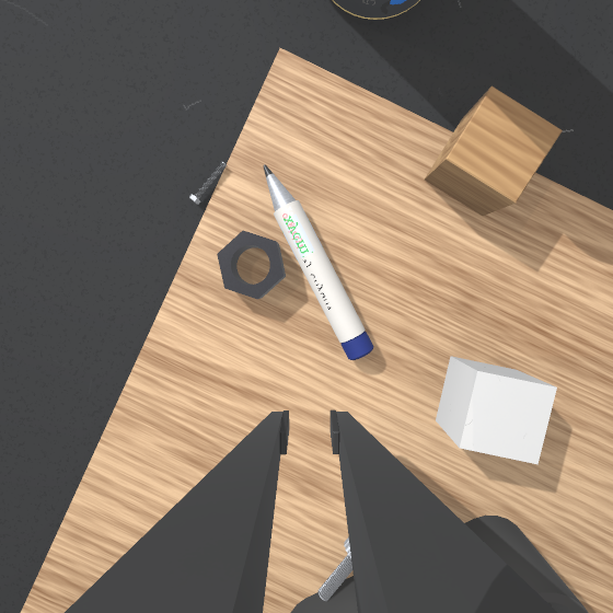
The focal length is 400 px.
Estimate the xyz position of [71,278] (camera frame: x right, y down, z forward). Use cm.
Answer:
(-10.9, -1.3, 18.6)

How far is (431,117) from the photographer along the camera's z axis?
17.9 cm

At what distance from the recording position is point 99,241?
18.5 cm

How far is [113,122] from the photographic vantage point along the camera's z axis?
0.596ft

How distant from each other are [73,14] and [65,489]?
218 mm

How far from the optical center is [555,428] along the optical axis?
0.18 metres

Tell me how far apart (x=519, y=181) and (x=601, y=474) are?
0.463 feet

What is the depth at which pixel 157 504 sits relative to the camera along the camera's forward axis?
0.19 metres

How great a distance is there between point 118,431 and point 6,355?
2.53 inches

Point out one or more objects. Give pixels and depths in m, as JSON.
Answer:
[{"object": "cube", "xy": [495, 409], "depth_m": 0.153}, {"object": "marker", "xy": [319, 270], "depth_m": 0.170}, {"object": "bolt", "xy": [337, 575], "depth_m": 0.181}, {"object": "nut", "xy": [232, 258], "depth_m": 0.171}]

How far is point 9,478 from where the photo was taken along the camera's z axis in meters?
0.19

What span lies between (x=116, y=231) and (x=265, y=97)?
9.0 cm

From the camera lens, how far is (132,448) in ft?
0.62

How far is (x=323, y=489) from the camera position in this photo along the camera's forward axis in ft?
0.62

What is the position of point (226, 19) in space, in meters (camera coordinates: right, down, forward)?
(-0.036, -0.127, 0.178)
